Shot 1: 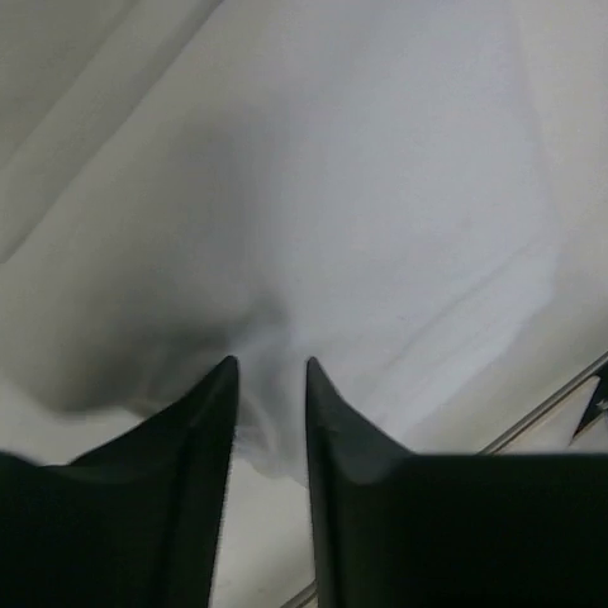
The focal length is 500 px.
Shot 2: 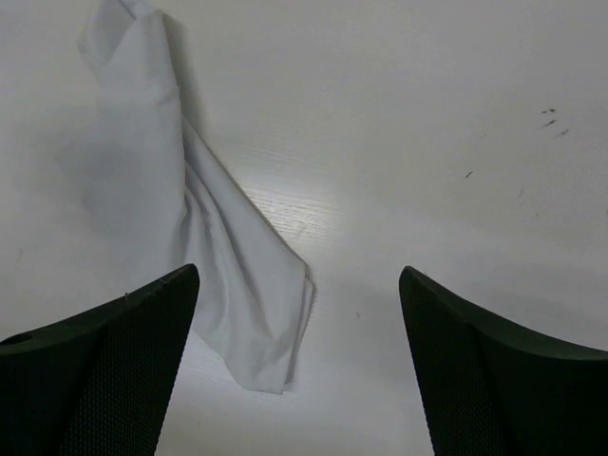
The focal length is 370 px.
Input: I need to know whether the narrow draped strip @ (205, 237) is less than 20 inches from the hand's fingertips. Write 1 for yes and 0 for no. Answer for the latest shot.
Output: 1
